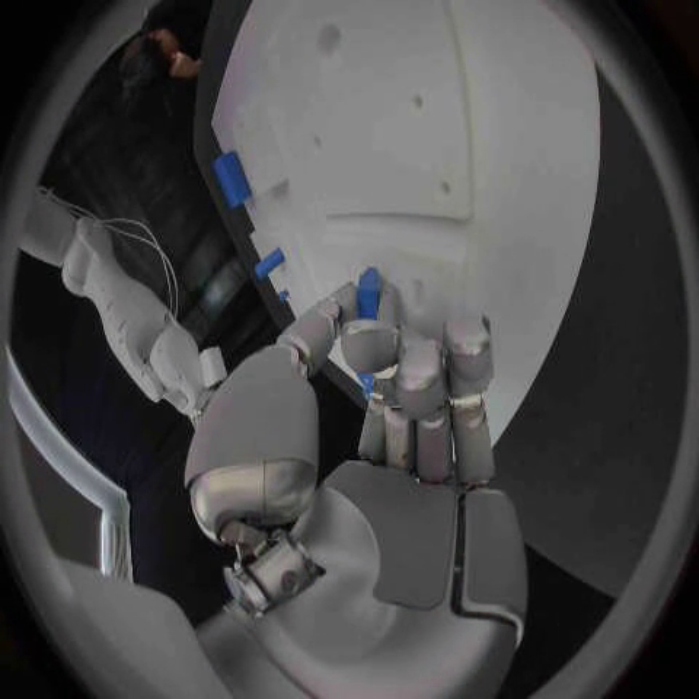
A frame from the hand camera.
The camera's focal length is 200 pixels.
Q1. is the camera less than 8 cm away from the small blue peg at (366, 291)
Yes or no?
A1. no

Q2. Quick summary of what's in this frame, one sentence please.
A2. A grey robotic hand pinches a small blue part in front of a large white panel, with more blue pieces along the panel's left edge and a white robot arm at left.

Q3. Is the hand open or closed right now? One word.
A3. Closed

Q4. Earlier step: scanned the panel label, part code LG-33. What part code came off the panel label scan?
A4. LG-33

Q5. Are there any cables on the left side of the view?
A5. Yes, thin white cables run beside the robot arm there.

